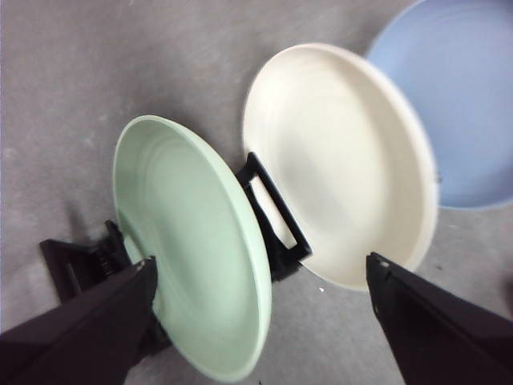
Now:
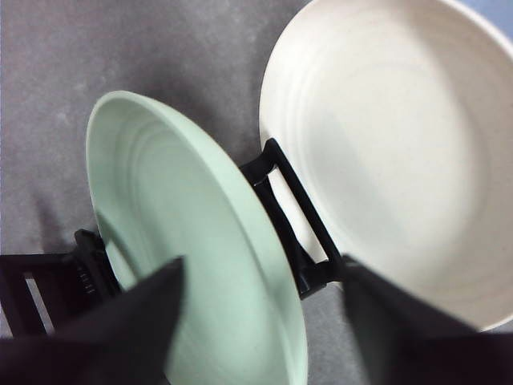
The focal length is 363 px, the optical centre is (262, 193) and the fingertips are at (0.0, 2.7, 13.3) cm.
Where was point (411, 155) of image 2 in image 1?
[350, 162]
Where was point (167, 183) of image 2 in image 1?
[176, 183]
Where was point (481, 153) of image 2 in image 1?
[390, 158]
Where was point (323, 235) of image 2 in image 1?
[294, 226]
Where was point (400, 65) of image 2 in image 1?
[338, 99]
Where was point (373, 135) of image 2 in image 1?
[325, 148]
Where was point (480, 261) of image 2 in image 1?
[397, 234]
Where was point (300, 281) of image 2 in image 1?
[277, 265]
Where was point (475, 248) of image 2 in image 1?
[394, 225]
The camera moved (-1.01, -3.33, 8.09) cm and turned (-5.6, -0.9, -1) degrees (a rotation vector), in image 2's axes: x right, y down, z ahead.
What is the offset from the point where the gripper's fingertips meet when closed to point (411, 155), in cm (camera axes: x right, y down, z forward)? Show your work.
In image 1: (350, 162)
Lens distortion: small
Without the rotation = (350, 162) rotated by (5.6, 0.9, 1) degrees = (358, 127)
Disparity in x = 358 - 411 = -53 px
Pixels from centre = 358 - 262 = 96 px
Depth = (focal length * move right - pixels from centre * move ahead) / disparity = (363 * (-1.01) - 96 * 8.09) / (-53) = (-366.63 - 776.64) / (-53) = -1143.27 / (-53) = 21.6 cm
Right of the camera = (x - centre x) * depth / focal length = (411 - 262) * 21.6 / 363 = 8.9 cm
Down from the camera = (y - centre y) * depth / focal length = (155 - 193) * 21.6 / 363 = -2.3 cm
From the fingertips = (right, down, depth) - fingertips = (8.9, -2.3, 21.6) - (0.0, 2.7, 13.3) = (8.9, -5.0, 8.3) cm
If I closed now, would that point be between the fingertips? no
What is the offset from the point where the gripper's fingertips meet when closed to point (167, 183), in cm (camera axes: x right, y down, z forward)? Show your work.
In image 1: (176, 183)
Lens distortion: small
Without the rotation = (176, 183) rotated by (5.6, 0.9, 1) degrees = (182, 146)
Disparity in y = 146 - 183 = -37 px
Pixels from centre = 146 - 193 = -47 px
Depth = (focal length * move down - pixels from centre * move ahead) / disparity = (363 * (-3.33) - (-47) * 8.09) / (-37) = (-1208.79 - (-380.23)) / (-37) = -828.56 / (-37) = 22.4 cm
Right of the camera = (x - centre x) * depth / focal length = (167 - 262) * 22.4 / 363 = -5.9 cm
Down from the camera = (y - centre y) * depth / focal length = (183 - 193) * 22.4 / 363 = -0.6 cm
From the fingertips = (right, down, depth) - fingertips = (-5.9, -0.6, 22.4) - (0.0, 2.7, 13.3) = (-5.9, -3.3, 9.1) cm
If I closed now, would that point be between the fingertips? no
